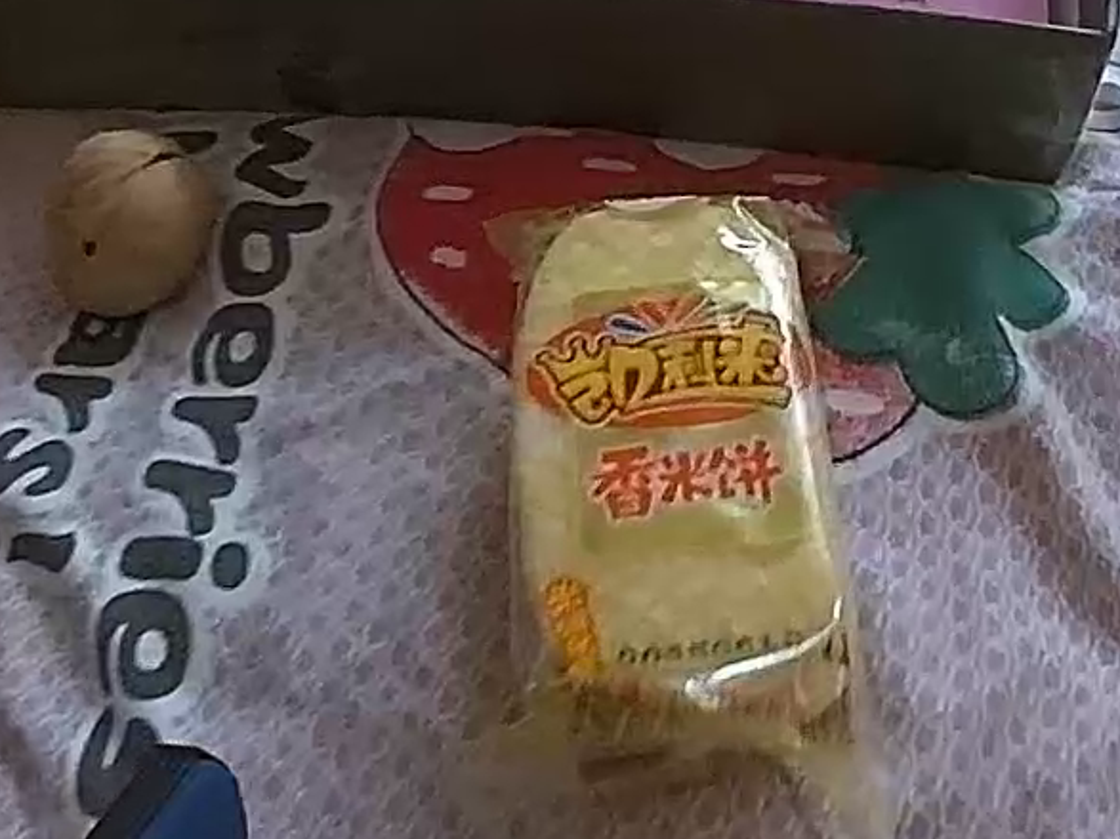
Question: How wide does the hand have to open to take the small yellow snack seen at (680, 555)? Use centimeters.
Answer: 3.7 cm

